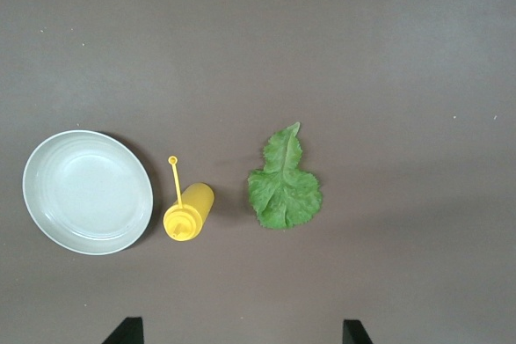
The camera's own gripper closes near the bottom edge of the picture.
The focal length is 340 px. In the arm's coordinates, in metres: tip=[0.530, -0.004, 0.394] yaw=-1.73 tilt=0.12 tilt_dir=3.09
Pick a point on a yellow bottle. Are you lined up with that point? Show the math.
Yellow bottle: at (185, 217)
Where the gripper would land: (256, 187)
Offset right in the image ≈ -0.083 m
Offset up in the image ≈ -0.012 m
Image right, in the arm's axes = (cos(yaw), sin(yaw)) = (cos(-1.73), sin(-1.73)) = (-0.159, -0.987)
Image up, in the arm's axes = (-sin(yaw), cos(yaw)) = (0.987, -0.159)
Move = offset right · image right + offset up · image up = -0.083 · (-0.159, -0.987) + (-0.012) · (0.987, -0.159) = (0.001, 0.084) m
Target = tip + move = (0.530, -0.004) + (0.001, 0.084) = (0.531, 0.080) m
Distance to move = √(0.001² + 0.084²) = 0.084 m
Lined up (within 0.02 m)? 0.084 ≥ 0.02, so no
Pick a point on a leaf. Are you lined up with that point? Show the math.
Leaf: at (285, 193)
Where the gripper would land: (256, 187)
Offset right in the image ≈ 0.045 m
Offset up in the image ≈ -0.012 m
Image right, in the arm's axes = (cos(yaw), sin(yaw)) = (cos(-1.73), sin(-1.73)) = (-0.159, -0.987)
Image up, in the arm's axes = (-sin(yaw), cos(yaw)) = (0.987, -0.159)
Move = offset right · image right + offset up · image up = 0.045 · (-0.159, -0.987) + (-0.012) · (0.987, -0.159) = (-0.019, -0.043) m
Target = tip + move = (0.530, -0.004) + (-0.019, -0.043) = (0.511, -0.047) m
Distance to move = √((-0.019)² + (-0.043)²) = 0.047 m
Lined up (within 0.02 m)? 0.047 ≥ 0.02, so no
